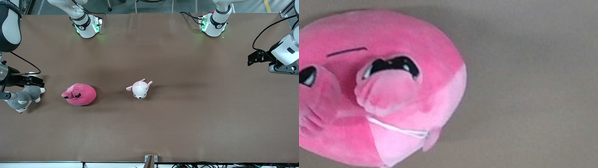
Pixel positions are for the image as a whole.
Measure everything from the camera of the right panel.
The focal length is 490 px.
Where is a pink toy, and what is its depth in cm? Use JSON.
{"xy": [366, 88], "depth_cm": 35.6}
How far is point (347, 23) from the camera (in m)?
0.433
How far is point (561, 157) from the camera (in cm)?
56.8
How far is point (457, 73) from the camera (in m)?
0.453
